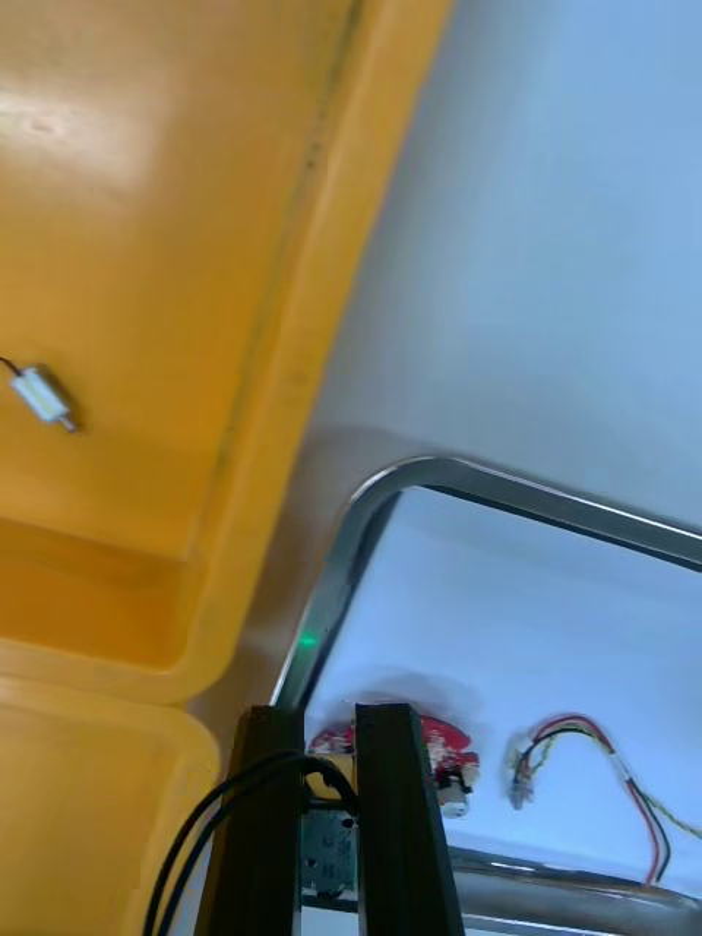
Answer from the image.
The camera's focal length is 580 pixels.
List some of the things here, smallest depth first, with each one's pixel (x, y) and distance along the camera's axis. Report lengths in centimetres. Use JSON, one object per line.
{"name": "yellow plastic bin", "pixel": [192, 193], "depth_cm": 20.9}
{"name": "wire cable with connector", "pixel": [40, 389], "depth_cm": 21.7}
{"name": "wire cable with connector", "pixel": [547, 733], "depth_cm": 31.4}
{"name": "metal tray", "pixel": [503, 894], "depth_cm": 33.2}

